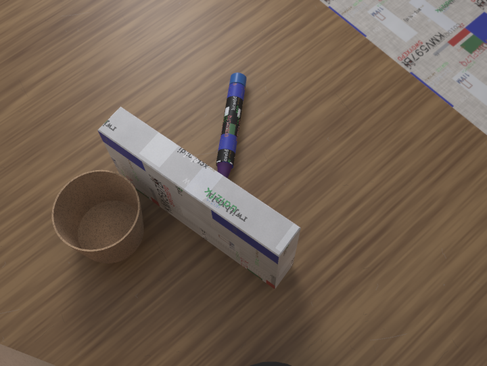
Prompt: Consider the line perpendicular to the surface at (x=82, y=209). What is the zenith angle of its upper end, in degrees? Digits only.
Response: 82

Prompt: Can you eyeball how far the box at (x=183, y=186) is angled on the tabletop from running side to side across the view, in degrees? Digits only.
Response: 37

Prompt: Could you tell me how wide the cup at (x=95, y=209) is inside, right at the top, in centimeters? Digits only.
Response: 6.3

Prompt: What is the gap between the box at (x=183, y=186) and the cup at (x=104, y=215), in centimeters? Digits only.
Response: 0.8

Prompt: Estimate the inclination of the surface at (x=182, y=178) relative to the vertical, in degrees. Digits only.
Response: 90

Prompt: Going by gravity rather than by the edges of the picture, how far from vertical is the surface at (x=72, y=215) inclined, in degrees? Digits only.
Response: 7

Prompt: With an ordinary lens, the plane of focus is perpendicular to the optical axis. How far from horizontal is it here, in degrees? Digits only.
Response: 25

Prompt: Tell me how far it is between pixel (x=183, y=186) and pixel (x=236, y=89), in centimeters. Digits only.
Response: 14.7

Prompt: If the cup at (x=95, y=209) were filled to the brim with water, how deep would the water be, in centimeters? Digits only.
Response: 4.4

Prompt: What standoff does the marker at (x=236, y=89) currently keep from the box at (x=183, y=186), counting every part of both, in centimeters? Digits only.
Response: 1.0

